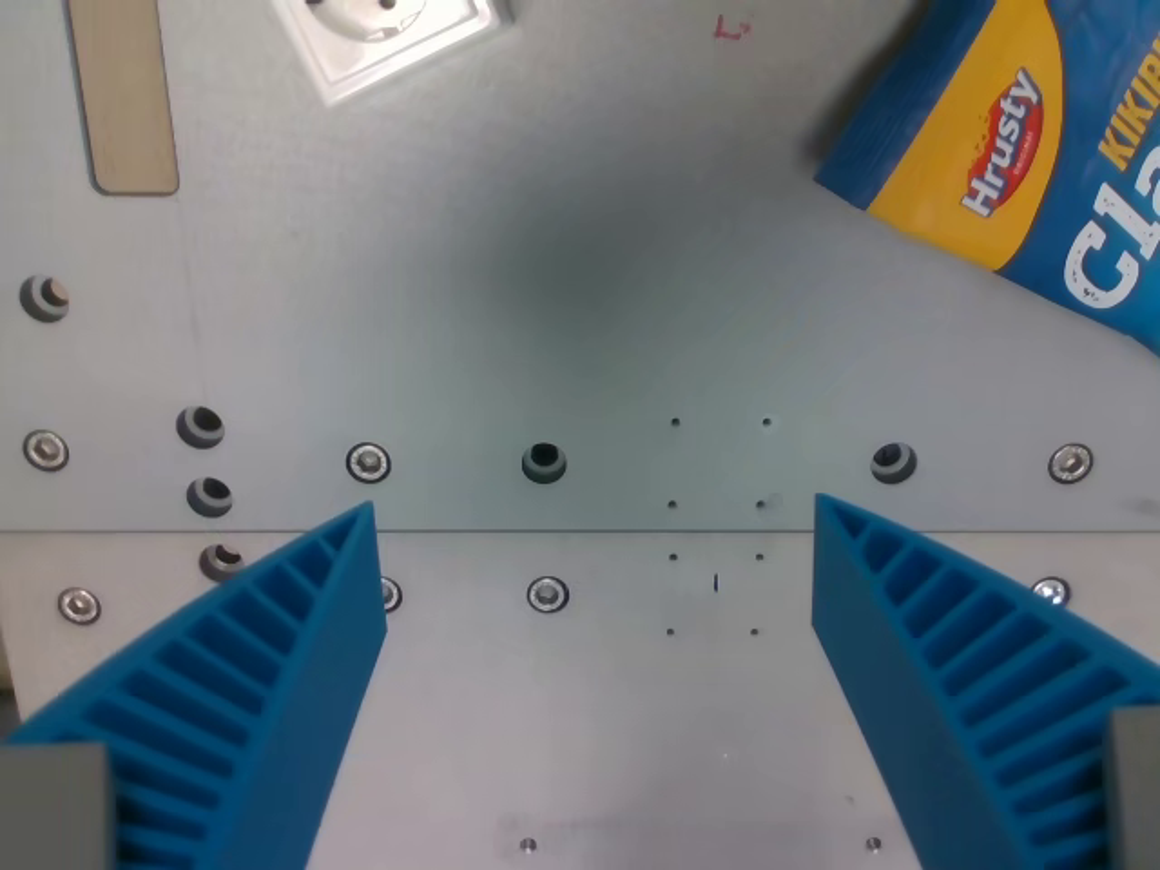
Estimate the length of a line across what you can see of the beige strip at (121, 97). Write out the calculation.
Physical span: about 3.1 cm
Edge pixels: (84, 102), (165, 92)
Span in pixels = sqrt((165 - 84)^2 + (102 - 92)^2) = 82 px
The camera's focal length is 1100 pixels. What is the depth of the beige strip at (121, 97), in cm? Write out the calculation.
Distance = focal length * physical span / span in pixels = 1100 * 3.1 / 82 = 41.6 cm
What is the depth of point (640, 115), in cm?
41.5
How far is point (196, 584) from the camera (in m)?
0.50
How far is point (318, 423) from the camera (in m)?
0.47
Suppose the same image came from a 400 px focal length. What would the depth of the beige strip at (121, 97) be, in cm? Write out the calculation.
Distance = focal length * physical span / span in pixels = 400 * 3.1 / 82 = 15.1 cm
